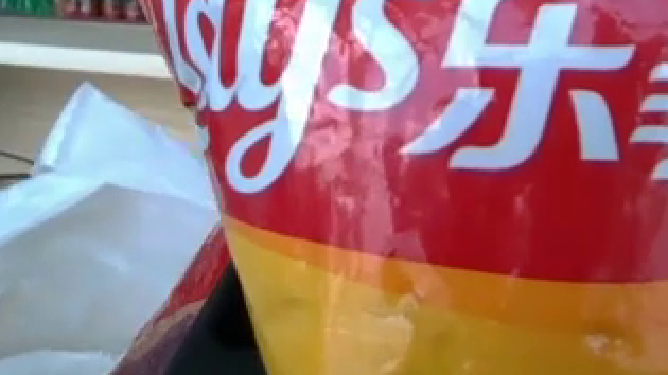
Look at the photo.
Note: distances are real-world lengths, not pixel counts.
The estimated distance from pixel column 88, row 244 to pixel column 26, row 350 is sixty-seven millimetres.
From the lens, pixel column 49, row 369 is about three hundred seventy-four millimetres away.
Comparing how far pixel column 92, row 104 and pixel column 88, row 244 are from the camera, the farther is pixel column 88, row 244.
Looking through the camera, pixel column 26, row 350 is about three hundred seventy-nine millimetres away.
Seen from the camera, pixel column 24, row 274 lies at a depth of three hundred sixty-nine millimetres.
